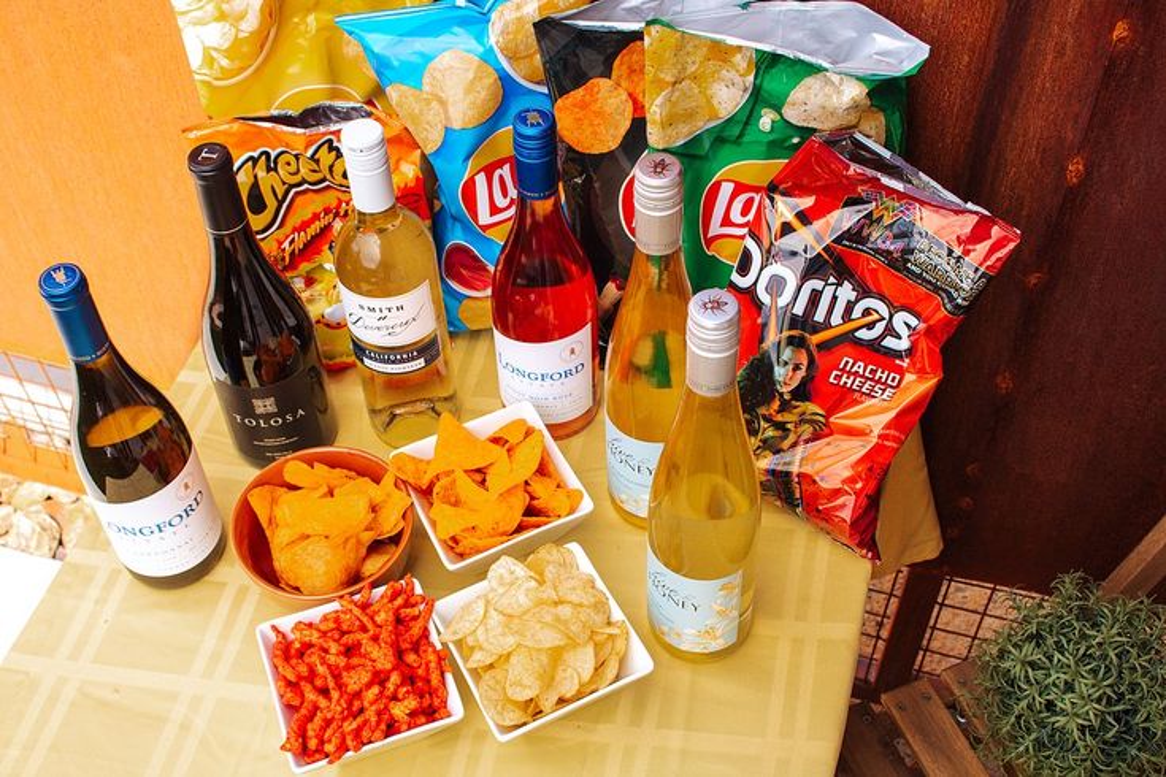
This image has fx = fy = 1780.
how far away is the dark red wine bottle at (257, 330) from the camera in this shot
[A] 0.2 meters
[B] 0.4 meters
[C] 0.8 meters
[D] 1.5 meters
Answer:
[D] 1.5 meters
Ignore everything else; how wide is the dark red wine bottle at (257, 330)?
Answer:
0.1 meters.
How long is it, the wine bottle at (646, 340)?
[A] 0.3 meters
[B] 0.2 meters
Answer:
[A] 0.3 meters
Test: the white square bowl at (622, 679) width greater than 0.055 meters?
[A] No
[B] Yes
Answer:
[B] Yes
